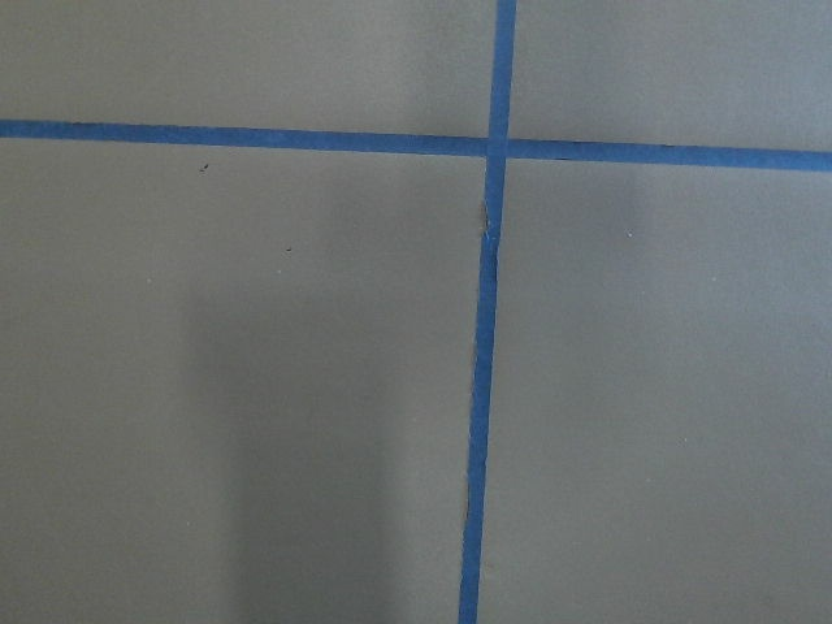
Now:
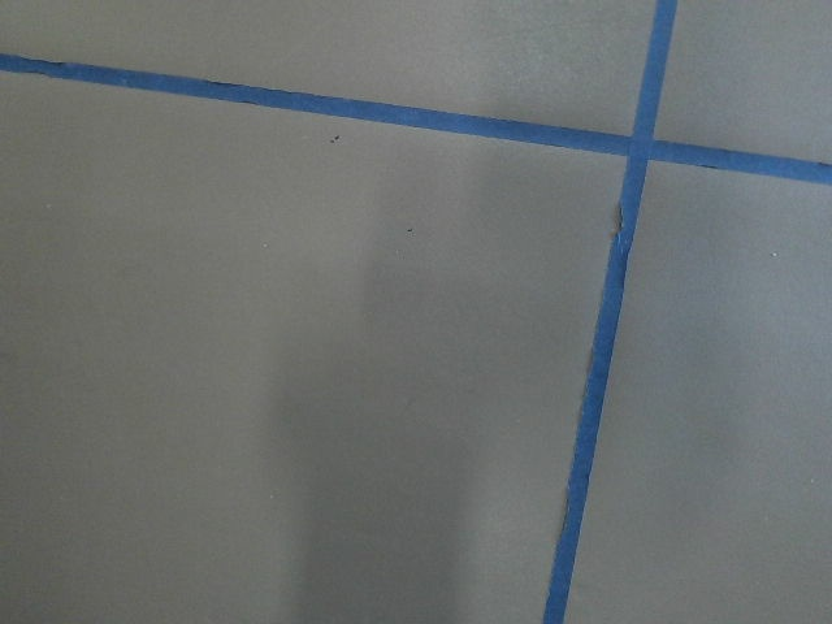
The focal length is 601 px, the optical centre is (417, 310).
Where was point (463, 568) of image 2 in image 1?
[380, 565]
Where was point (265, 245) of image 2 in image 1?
[149, 279]
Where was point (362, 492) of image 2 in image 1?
[275, 507]
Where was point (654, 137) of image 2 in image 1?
[508, 136]
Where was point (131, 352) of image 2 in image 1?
[29, 402]
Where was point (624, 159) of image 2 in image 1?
[483, 159]
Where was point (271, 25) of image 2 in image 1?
[125, 60]
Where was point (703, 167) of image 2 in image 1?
[557, 159]
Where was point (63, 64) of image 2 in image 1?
out of view
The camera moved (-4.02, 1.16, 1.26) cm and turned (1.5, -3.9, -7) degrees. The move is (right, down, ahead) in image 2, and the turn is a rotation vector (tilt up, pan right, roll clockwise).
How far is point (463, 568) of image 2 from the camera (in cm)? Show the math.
Same point in image 1: (380, 565)
Lens distortion: small
With the camera's turn undone = (380, 565) rotated by (-1.5, 3.9, 7) degrees = (389, 579)
Shift in x = 389 − 463 = -74 px
Pixels from centre = 389 − 417 = -28 px
Depth = (focal length × move right − pixels from centre × move ahead) ÷ shift = (601 × (-4.02) − (-28) × 1.26) ÷ (-74) = (-2416.02 − (-35.28)) ÷ (-74) = -2380.74 ÷ (-74) = 32.2 cm
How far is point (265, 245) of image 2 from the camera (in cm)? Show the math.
Same point in image 1: (149, 279)
Lens distortion: small
With the camera's turn undone = (149, 279) rotated by (-1.5, 3.9, 7) degrees = (202, 266)
Shift in x = 202 − 265 = -63 px
Pixels from centre = 202 − 417 = -215 px
Depth = (focal length × move right − pixels from centre × move ahead) ÷ shift = (601 × (-4.02) − (-215) × 1.26) ÷ (-63) = (-2416.02 − (-270.9)) ÷ (-63) = -2145.12 ÷ (-63) = 34.0 cm
